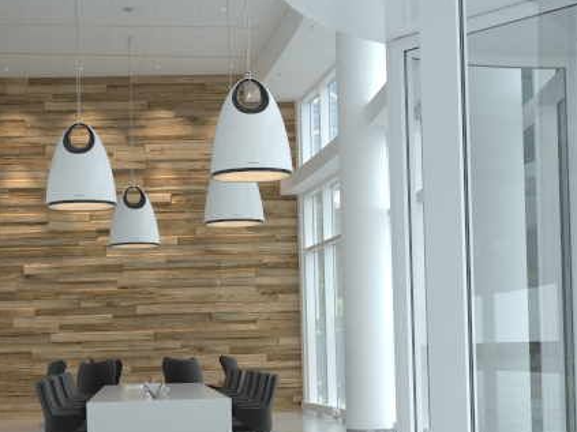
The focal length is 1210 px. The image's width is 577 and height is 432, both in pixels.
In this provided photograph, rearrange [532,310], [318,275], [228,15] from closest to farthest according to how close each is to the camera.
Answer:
[532,310]
[228,15]
[318,275]

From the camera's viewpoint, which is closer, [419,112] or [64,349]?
[419,112]

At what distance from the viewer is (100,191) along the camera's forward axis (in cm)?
1484

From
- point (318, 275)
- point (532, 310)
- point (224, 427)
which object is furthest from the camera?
point (318, 275)

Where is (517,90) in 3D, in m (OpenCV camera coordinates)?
(0.80, -0.43, 4.32)

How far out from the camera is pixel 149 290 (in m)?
23.7

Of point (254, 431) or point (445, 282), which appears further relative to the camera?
point (254, 431)

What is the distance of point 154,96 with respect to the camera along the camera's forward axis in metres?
24.2

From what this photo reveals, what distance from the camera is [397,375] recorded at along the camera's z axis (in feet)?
24.5

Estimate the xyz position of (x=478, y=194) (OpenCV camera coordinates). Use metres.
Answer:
(0.68, -0.08, 4.39)

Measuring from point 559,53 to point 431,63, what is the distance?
0.50 metres

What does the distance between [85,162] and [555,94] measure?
1114 cm

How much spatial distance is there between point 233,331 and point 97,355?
8.91ft

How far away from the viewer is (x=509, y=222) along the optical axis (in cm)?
429

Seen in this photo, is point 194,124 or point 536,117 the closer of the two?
point 536,117

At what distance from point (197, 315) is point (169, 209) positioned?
7.11ft

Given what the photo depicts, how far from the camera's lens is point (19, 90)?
23947mm

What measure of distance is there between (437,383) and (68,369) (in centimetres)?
1977

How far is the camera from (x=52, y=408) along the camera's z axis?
1330cm

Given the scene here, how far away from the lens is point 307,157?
24001 millimetres

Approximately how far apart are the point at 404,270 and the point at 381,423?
938 cm

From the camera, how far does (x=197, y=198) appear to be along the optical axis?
2404 centimetres

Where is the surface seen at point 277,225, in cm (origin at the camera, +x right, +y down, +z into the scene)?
(-22, 20, 2409)
